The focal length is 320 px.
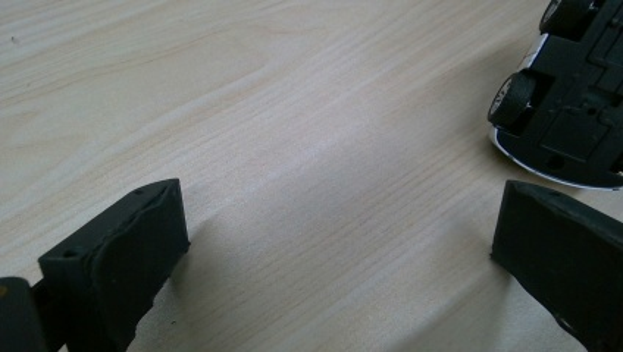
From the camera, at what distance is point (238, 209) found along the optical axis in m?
0.104

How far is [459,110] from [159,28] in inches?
5.14

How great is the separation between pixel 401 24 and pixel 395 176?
0.076 meters

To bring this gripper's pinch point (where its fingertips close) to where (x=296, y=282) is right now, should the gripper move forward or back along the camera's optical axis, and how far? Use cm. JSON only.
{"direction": "back", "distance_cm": 2.0}

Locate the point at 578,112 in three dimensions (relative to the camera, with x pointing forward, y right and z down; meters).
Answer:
(0.092, 0.078, -0.019)

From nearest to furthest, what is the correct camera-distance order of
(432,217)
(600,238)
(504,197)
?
1. (600,238)
2. (504,197)
3. (432,217)

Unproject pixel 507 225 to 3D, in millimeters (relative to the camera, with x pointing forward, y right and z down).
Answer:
(81, 50, 12)

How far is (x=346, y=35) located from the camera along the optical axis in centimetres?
13.7

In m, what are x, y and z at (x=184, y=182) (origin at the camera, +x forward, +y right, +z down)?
(0.108, -0.043, 0.002)

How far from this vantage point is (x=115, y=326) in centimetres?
6.1

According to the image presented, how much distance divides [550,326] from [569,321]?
0.089 feet

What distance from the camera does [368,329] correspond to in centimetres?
8.8

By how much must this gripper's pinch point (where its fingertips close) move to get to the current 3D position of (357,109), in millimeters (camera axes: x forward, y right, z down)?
(7, 8, -33)

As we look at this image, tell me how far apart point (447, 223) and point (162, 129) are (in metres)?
0.104

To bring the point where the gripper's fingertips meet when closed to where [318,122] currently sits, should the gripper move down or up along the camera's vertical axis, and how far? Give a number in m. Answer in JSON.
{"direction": "up", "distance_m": 0.027}

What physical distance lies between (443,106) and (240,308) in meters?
0.100

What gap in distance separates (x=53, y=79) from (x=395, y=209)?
14.2cm

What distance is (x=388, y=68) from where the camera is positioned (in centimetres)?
12.9

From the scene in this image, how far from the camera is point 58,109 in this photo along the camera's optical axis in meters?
0.120

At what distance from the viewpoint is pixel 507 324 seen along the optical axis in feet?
0.291

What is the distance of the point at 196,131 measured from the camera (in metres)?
0.116

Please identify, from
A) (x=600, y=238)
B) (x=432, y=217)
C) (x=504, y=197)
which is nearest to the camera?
(x=600, y=238)

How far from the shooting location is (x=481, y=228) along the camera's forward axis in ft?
0.330

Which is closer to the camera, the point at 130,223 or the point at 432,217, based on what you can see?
the point at 130,223

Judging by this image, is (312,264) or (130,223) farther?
(312,264)

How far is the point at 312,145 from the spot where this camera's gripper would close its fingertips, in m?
0.021

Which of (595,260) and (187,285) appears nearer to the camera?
(595,260)
